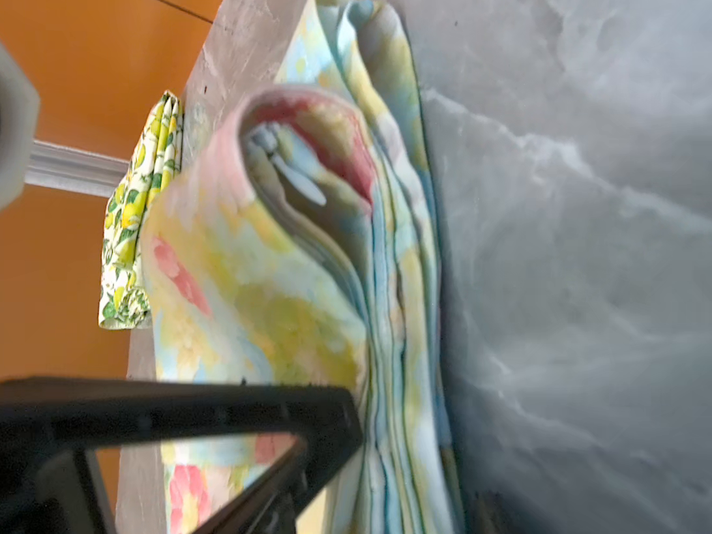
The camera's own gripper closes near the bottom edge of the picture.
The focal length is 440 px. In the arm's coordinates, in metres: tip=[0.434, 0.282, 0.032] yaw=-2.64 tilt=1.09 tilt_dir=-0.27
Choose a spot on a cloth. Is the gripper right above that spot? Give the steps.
Cloth: pixel (154, 160)
Spot straight below the gripper: (419, 504)
Offset right in the picture: about -0.354 m
Offset up in the picture: about 0.202 m
Picture right, in the arm's axes = (cos(yaw), sin(yaw)) = (cos(-2.64), sin(-2.64)) = (-0.877, -0.481)
Picture up, in the arm's axes = (-sin(yaw), cos(yaw)) = (0.481, -0.877)
Move = offset right * picture right + offset up * picture up = -0.354 * (-0.877, -0.481) + 0.202 * (0.481, -0.877) = (0.408, -0.007) m
Target = tip + move = (0.434, 0.282) + (0.408, -0.007) = (0.842, 0.275) m
Length of the move = sqrt(0.408^2 + (-0.007)^2) = 0.408 m
Lined up (within 0.02 m)? 0.408 >= 0.02, so no
